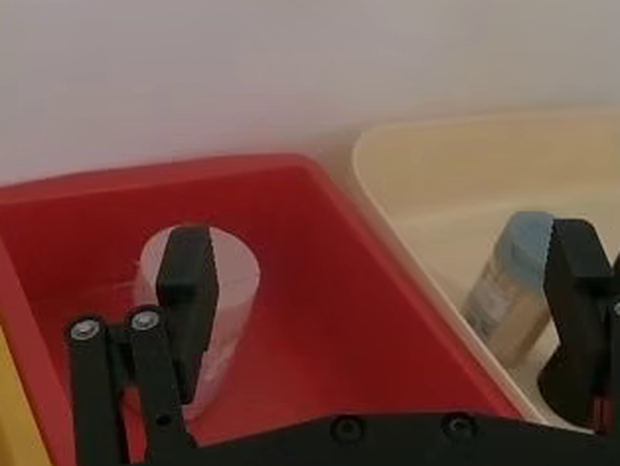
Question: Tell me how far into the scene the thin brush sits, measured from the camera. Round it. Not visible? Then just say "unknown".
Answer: unknown

Question: Estimate the distance between the camera and the blue-lidded jar. Round it. Not visible? Then just say "unknown".
Answer: 42 centimeters.

